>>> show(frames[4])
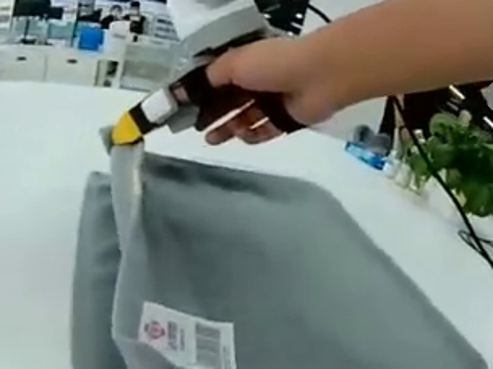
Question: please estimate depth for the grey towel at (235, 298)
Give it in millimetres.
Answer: Approximately 245 mm.

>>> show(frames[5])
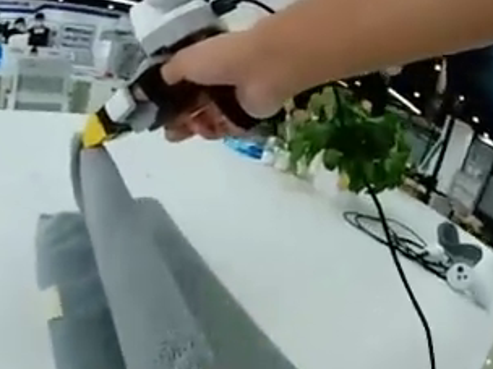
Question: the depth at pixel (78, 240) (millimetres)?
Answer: Close to 343 mm.

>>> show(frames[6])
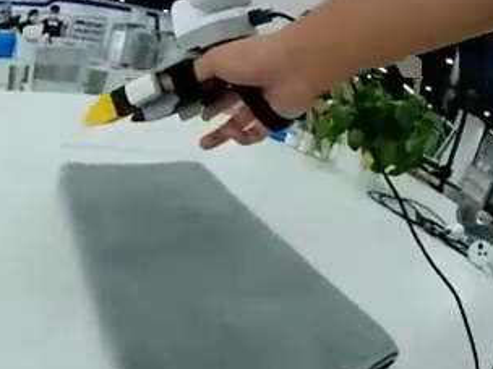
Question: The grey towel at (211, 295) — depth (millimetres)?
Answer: Maybe 250 mm.

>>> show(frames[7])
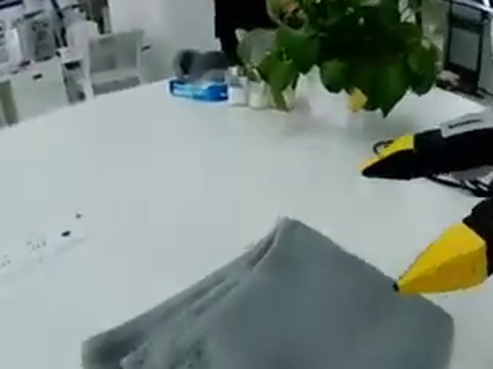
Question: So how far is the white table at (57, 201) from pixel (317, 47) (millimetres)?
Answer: It comes to 465 mm.

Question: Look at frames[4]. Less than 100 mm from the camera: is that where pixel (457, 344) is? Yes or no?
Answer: No

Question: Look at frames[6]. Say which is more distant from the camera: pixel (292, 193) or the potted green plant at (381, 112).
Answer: The potted green plant at (381, 112) is deeper.

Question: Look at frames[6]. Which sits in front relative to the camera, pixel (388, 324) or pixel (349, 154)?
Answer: Pixel (388, 324), by the look of it.

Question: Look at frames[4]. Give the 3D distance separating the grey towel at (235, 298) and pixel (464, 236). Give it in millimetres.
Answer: ~783 mm

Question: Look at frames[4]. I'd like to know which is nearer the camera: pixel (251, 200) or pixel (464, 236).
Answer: It looks like pixel (251, 200) is nearer.

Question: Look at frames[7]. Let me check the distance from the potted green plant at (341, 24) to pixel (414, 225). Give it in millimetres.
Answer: Roughly 348 mm.

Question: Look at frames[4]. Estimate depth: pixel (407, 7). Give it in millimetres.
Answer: Roughly 180 mm.

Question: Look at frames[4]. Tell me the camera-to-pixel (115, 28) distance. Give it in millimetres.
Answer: The camera is 2982 mm from pixel (115, 28).

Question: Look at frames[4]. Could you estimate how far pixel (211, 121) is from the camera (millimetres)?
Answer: 307 mm or so.

